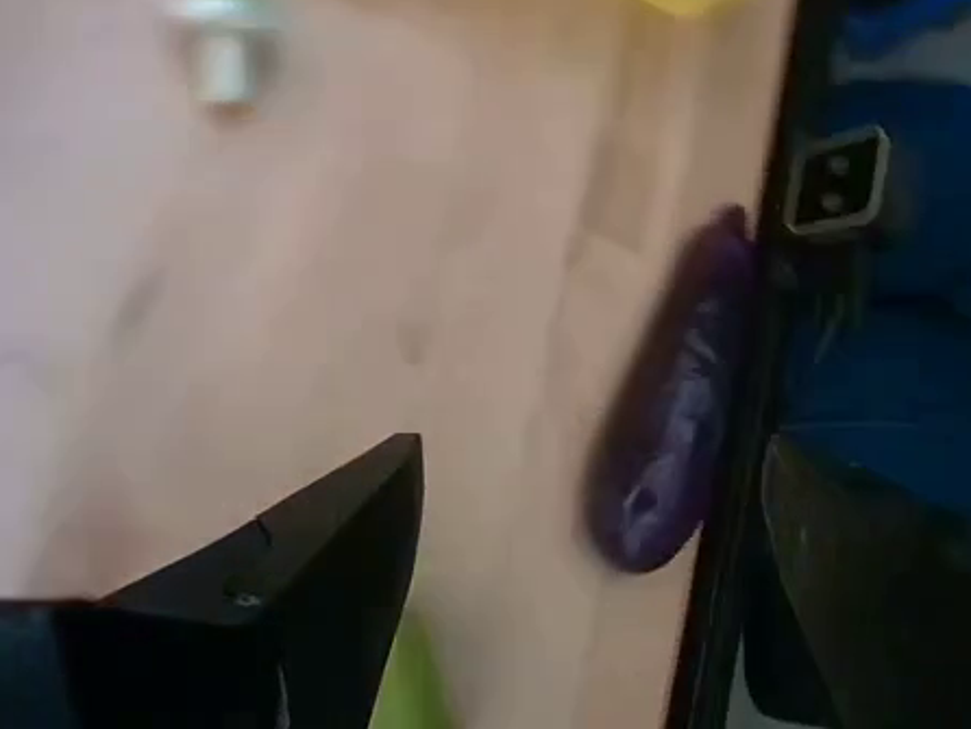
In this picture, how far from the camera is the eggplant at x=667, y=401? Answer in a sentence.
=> Along the camera's viewing axis, the eggplant at x=667, y=401 is 0.282 m out.
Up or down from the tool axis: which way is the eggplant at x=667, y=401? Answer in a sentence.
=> In the tool frame, pointing straight at the eggplant at x=667, y=401 requires the gripper to move down.
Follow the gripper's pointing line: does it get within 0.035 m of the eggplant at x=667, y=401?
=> no
